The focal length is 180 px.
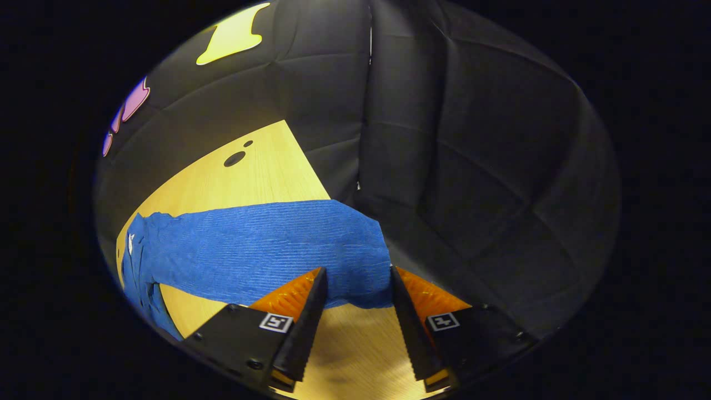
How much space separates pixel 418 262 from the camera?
0.79 metres

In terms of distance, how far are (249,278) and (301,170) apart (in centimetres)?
19.1

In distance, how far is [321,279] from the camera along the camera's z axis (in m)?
0.12

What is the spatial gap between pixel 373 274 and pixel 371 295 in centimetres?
2.2

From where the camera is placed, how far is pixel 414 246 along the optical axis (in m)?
0.80

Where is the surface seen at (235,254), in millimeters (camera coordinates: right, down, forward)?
(-138, 65, 162)

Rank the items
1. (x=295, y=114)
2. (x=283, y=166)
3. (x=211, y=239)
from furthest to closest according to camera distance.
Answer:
(x=295, y=114), (x=283, y=166), (x=211, y=239)

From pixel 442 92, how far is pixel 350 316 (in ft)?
1.89

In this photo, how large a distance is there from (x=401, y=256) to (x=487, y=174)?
63.1 centimetres

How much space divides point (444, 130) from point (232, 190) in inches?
21.53

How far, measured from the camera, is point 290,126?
0.51 m

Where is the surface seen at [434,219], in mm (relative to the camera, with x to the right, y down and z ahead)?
(304, 66, 653)

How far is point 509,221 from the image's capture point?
0.37 m

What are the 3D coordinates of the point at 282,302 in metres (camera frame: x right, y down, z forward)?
(-0.046, 0.069, 0.087)

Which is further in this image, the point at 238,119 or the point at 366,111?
the point at 366,111

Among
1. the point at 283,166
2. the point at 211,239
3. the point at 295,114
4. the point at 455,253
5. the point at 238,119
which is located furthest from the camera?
the point at 455,253

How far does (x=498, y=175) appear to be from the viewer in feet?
1.16

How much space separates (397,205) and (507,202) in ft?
1.66

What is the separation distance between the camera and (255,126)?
0.44m

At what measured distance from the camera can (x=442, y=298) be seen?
8.8cm

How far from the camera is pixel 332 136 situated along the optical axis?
629 mm

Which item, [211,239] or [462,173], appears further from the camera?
[462,173]

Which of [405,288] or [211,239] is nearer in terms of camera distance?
[405,288]
